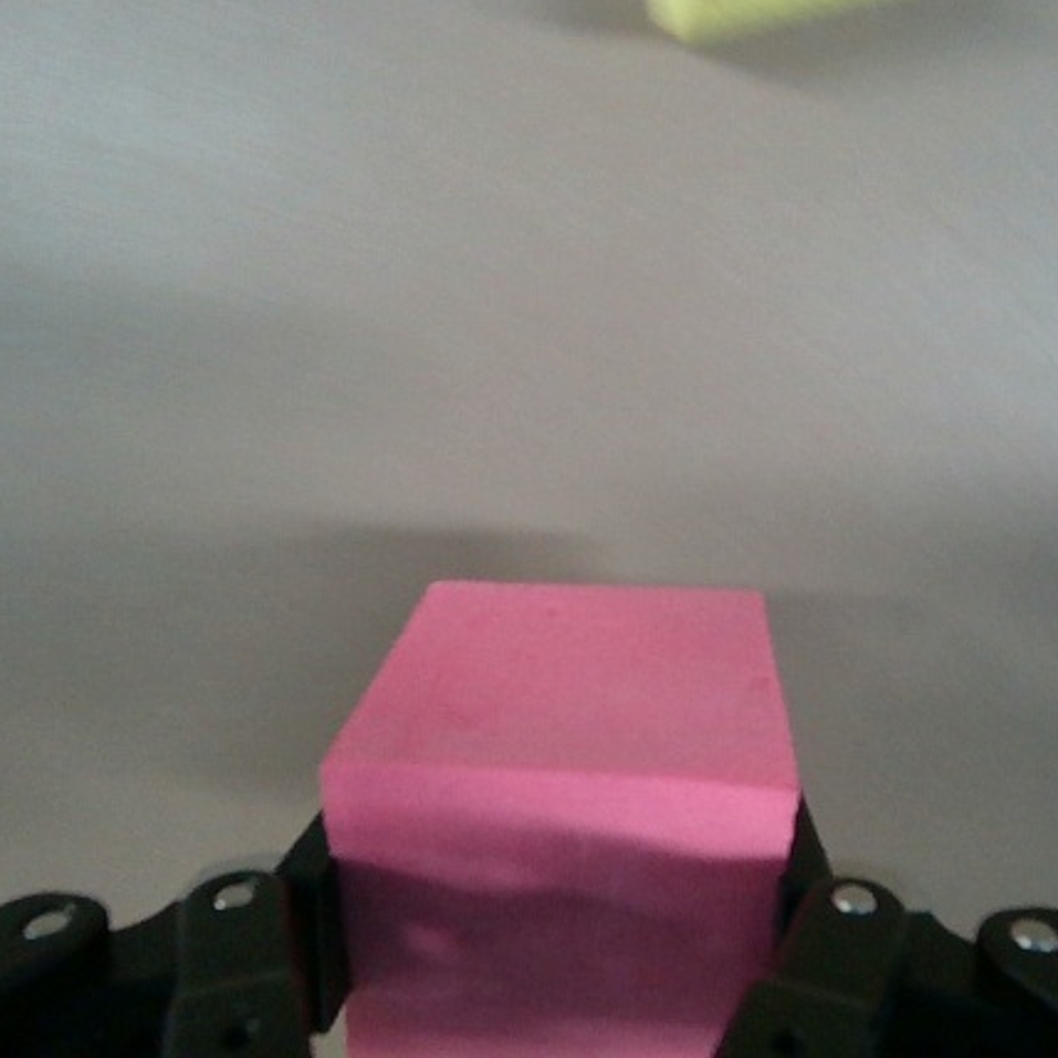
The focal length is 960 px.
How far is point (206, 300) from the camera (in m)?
0.223
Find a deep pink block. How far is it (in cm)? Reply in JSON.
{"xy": [562, 792], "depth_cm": 12.7}
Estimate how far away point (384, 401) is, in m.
0.229
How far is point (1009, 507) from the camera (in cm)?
24.0
